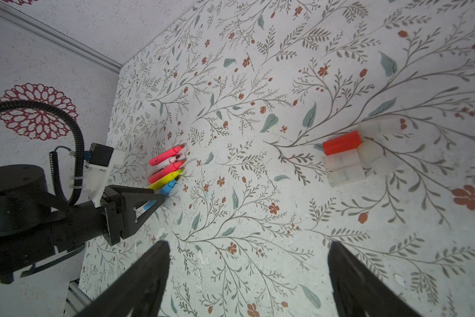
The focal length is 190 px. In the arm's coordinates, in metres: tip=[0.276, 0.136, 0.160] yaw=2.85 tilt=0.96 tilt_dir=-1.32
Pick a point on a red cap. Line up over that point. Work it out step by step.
Red cap: at (345, 142)
Spot straight below the gripper: (325, 227)
Gap right in the picture ≈ 0.037 m
Gap up in the picture ≈ 0.083 m
Picture right, in the arm's axes = (cos(yaw), sin(yaw)) = (cos(2.85), sin(2.85)) = (-0.958, 0.287)
Picture up, in the arm's axes = (-sin(yaw), cos(yaw)) = (-0.287, -0.958)
Move = gap right · picture right + gap up · picture up = 0.037 · (-0.958, 0.287) + 0.083 · (-0.287, -0.958) = (-0.059, -0.069) m
Goal = tip + move = (0.276, 0.136) + (-0.059, -0.069) = (0.217, 0.067) m
Distance to move = √((-0.059)² + (-0.069)²) = 0.091 m
Lined up before the move (within 0.02 m)? 0.091 ≥ 0.02, so no
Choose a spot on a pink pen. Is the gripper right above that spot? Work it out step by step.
Pink pen: at (176, 149)
Spot straight below the gripper: (325, 227)
Gap right in the picture ≈ -0.276 m
Gap up in the picture ≈ 0.131 m
Picture right, in the arm's axes = (cos(yaw), sin(yaw)) = (cos(2.85), sin(2.85)) = (-0.958, 0.287)
Picture up, in the arm's axes = (-sin(yaw), cos(yaw)) = (-0.287, -0.958)
Move = gap right · picture right + gap up · picture up = -0.276 · (-0.958, 0.287) + 0.131 · (-0.287, -0.958) = (0.227, -0.205) m
Goal = tip + move = (0.276, 0.136) + (0.227, -0.205) = (0.503, -0.069) m
Distance to move = √(0.227² + (-0.205)²) = 0.306 m
Lined up (within 0.02 m)? 0.306 ≥ 0.02, so no
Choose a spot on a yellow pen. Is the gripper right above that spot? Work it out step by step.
Yellow pen: at (157, 185)
Spot straight below the gripper: (325, 227)
Gap right in the picture ≈ -0.332 m
Gap up in the picture ≈ 0.066 m
Picture right, in the arm's axes = (cos(yaw), sin(yaw)) = (cos(2.85), sin(2.85)) = (-0.958, 0.287)
Picture up, in the arm's axes = (-sin(yaw), cos(yaw)) = (-0.287, -0.958)
Move = gap right · picture right + gap up · picture up = -0.332 · (-0.958, 0.287) + 0.066 · (-0.287, -0.958) = (0.299, -0.159) m
Goal = tip + move = (0.276, 0.136) + (0.299, -0.159) = (0.575, -0.023) m
Distance to move = √(0.299² + (-0.159)²) = 0.339 m
Lined up (within 0.02 m)? 0.339 ≥ 0.02, so no
